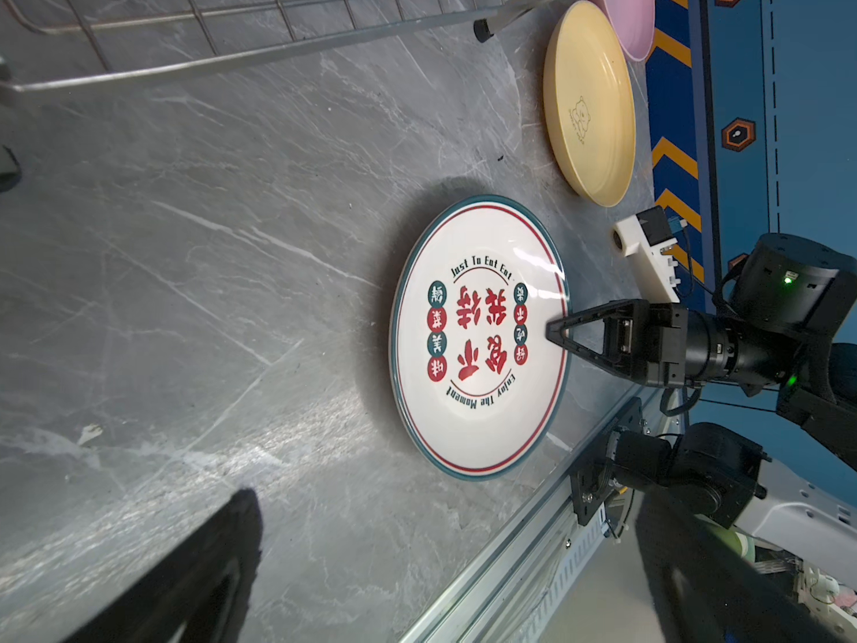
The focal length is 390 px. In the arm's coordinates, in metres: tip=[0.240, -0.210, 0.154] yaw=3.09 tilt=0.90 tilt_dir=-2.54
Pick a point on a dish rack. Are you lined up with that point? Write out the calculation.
Dish rack: at (56, 25)
Going straight down, the gripper lands at: (243, 407)
Gap right in the picture ~ -0.069 m
Gap up in the picture ~ 0.148 m
Picture right, in the arm's axes = (cos(yaw), sin(yaw)) = (cos(3.09), sin(3.09)) = (-0.999, 0.052)
Picture up, in the arm's axes = (-sin(yaw), cos(yaw)) = (-0.052, -0.999)
Move = gap right * picture right + gap up * picture up = -0.069 * (-0.999, 0.052) + 0.148 * (-0.052, -0.999) = (0.061, -0.151) m
Goal = tip + move = (0.240, -0.210) + (0.061, -0.151) = (0.301, -0.361) m
Length of the move = sqrt(0.061**2 + (-0.151)**2) = 0.163 m
Lined up (within 0.02 m)? 0.163 >= 0.02, so no
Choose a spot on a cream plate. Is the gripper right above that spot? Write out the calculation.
Cream plate: at (476, 364)
Going straight down, the gripper lands at: (243, 407)
Gap right in the picture ~ 0.169 m
Gap up in the picture ~ 0.003 m
Picture right, in the arm's axes = (cos(yaw), sin(yaw)) = (cos(3.09), sin(3.09)) = (-0.999, 0.052)
Picture up, in the arm's axes = (-sin(yaw), cos(yaw)) = (-0.052, -0.999)
Move = gap right * picture right + gap up * picture up = 0.169 * (-0.999, 0.052) + 0.003 * (-0.052, -0.999) = (-0.169, 0.006) m
Goal = tip + move = (0.240, -0.210) + (-0.169, 0.006) = (0.071, -0.204) m
Length of the move = sqrt((-0.169)**2 + 0.006**2) = 0.169 m
Lined up (within 0.02 m)? 0.169 >= 0.02, so no
